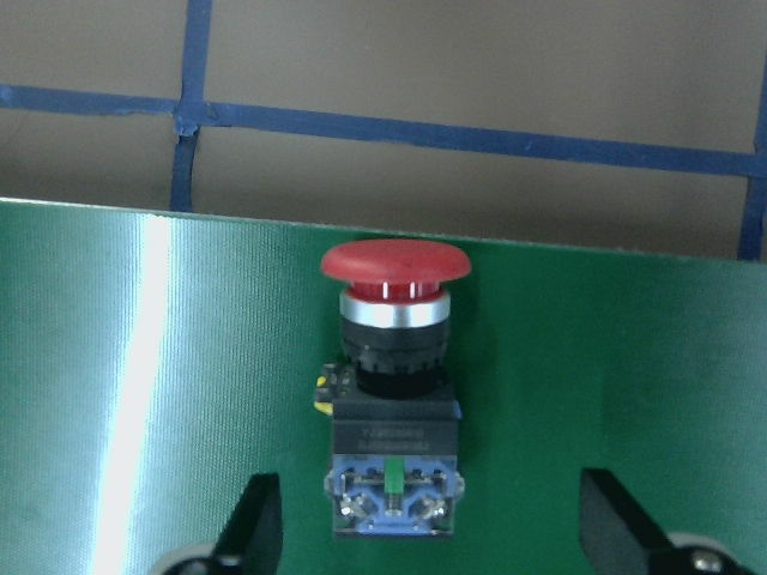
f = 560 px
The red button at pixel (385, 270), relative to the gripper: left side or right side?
left

